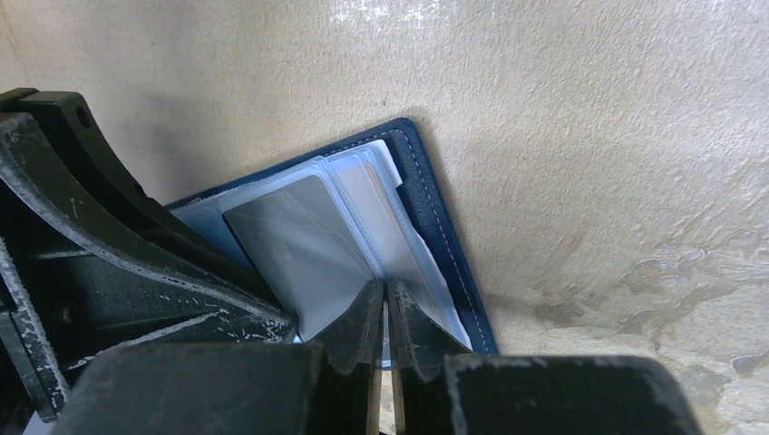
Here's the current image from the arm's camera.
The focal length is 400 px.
1. The grey credit card seen at (x=289, y=228), relative to the gripper: left side or right side?
left
2. how much further does the gripper need to advance to be level with the grey credit card seen at (x=289, y=228)
[centimetres] Leave out the unit.
2.6
